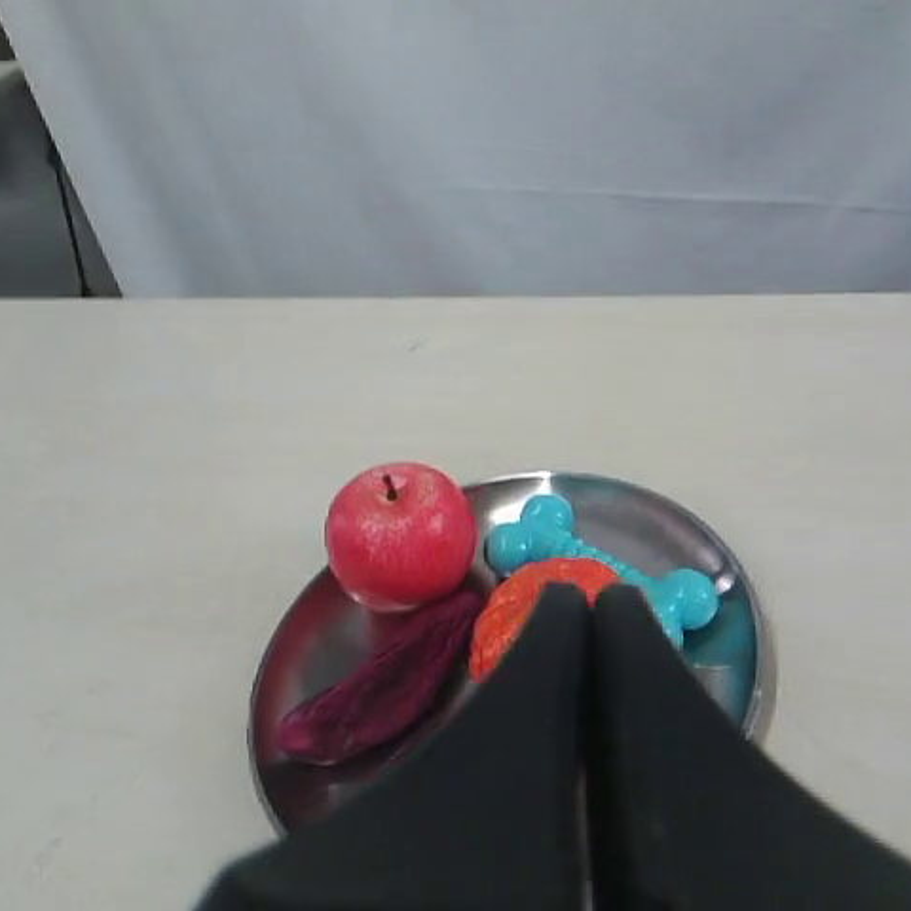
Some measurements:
**Please check if the red apple near (x=401, y=520)'s width goes beyond 1 inch.
A: No
B: Yes**
B

